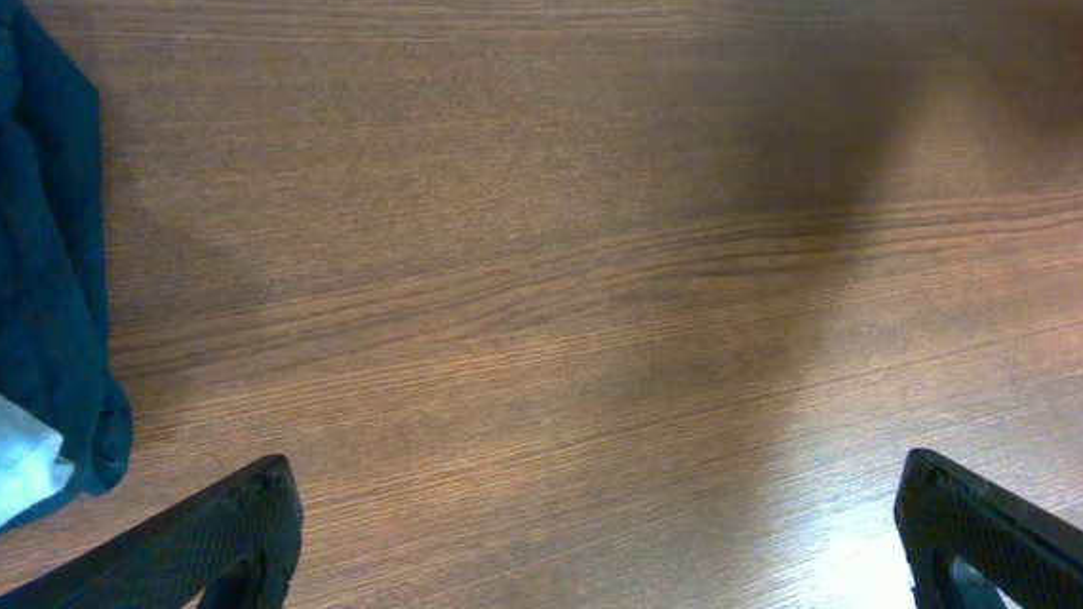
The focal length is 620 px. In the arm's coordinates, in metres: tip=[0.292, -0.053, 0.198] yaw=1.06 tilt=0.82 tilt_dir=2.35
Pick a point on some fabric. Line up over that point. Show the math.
Fabric: pixel (33, 472)
Going straight down, the gripper lands at: (472, 476)
Gap right in the picture ~ -0.136 m
Gap up in the picture ~ -0.001 m
Picture right, in the arm's axes = (cos(yaw), sin(yaw)) = (cos(1.06), sin(1.06)) = (0.489, 0.872)
Picture up, in the arm's axes = (-sin(yaw), cos(yaw)) = (-0.872, 0.489)
Move = gap right * picture right + gap up * picture up = -0.136 * (0.489, 0.872) + (-0.001) * (-0.872, 0.489) = (-0.066, -0.119) m
New position = tip + move = (0.292, -0.053) + (-0.066, -0.119) = (0.226, -0.172) m
Distance to move = sqrt((-0.066)**2 + (-0.119)**2) = 0.136 m
Lined up already (within 0.02 m)? 0.136 >= 0.02, so no
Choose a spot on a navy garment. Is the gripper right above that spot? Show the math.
Navy garment: pixel (54, 379)
Going straight down, the gripper lands at: (472, 476)
Gap right in the picture ~ -0.155 m
Gap up in the picture ~ 0.031 m
Picture right, in the arm's axes = (cos(yaw), sin(yaw)) = (cos(1.06), sin(1.06)) = (0.489, 0.872)
Picture up, in the arm's axes = (-sin(yaw), cos(yaw)) = (-0.872, 0.489)
Move = gap right * picture right + gap up * picture up = -0.155 * (0.489, 0.872) + 0.031 * (-0.872, 0.489) = (-0.103, -0.120) m
New position = tip + move = (0.292, -0.053) + (-0.103, -0.120) = (0.189, -0.173) m
Distance to move = sqrt((-0.103)**2 + (-0.120)**2) = 0.158 m
Lined up (within 0.02 m)? 0.158 >= 0.02, so no
